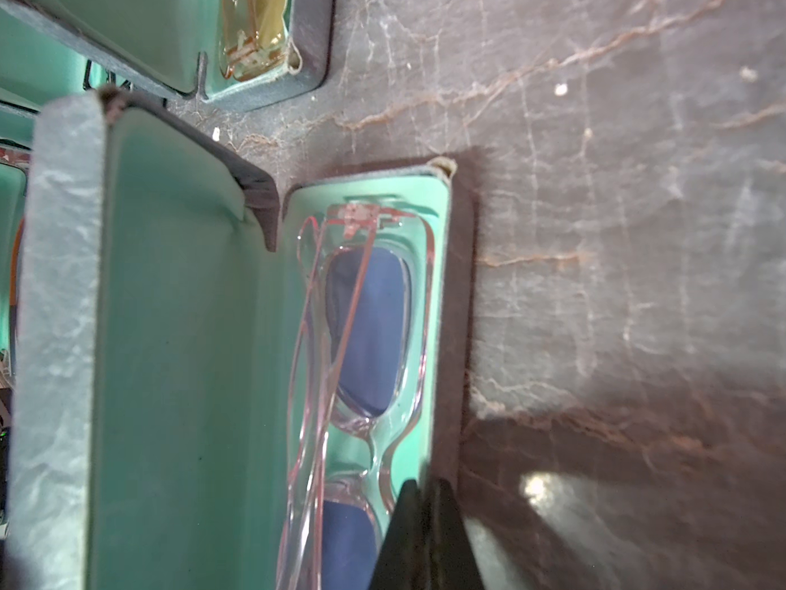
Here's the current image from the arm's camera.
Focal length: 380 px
I need to move sideways to line up with the case near [128, 8], and the move is 0.111 m to the left.
The gripper's vertical error to the case near [128, 8], expressed in its own frame, is 0.112 m up.
The along-axis distance from the fingertips to the case near [128, 8] works out to 0.105 m.
